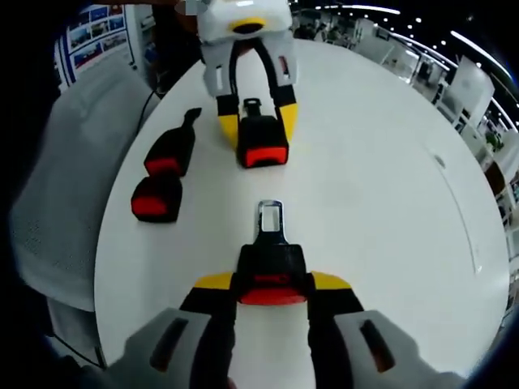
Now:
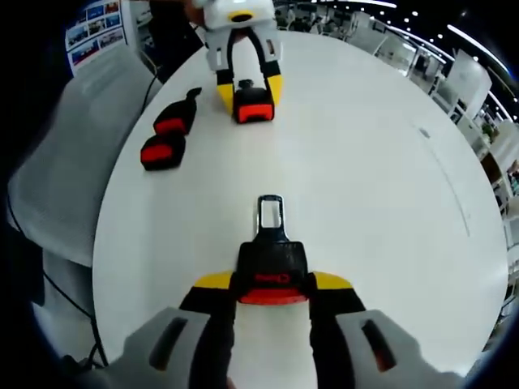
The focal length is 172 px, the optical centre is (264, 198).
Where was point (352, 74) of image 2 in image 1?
[365, 93]
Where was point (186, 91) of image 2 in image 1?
[185, 111]
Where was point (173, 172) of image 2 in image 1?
[170, 224]
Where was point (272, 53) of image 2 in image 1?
[285, 73]
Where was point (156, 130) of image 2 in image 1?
[149, 171]
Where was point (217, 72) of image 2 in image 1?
[218, 98]
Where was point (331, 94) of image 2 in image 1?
[347, 120]
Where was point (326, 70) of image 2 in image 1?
[339, 88]
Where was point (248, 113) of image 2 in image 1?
[257, 156]
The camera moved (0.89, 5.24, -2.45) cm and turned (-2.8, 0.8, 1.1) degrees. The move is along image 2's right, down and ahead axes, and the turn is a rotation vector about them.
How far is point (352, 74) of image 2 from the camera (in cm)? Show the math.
Same point in image 1: (365, 93)
Lens distortion: too large to triangulate
Estimated depth ~ 35.7 cm
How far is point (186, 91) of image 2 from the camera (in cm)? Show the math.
Same point in image 1: (185, 111)
Lens distortion: too large to triangulate
Estimated depth ~ 27.5 cm
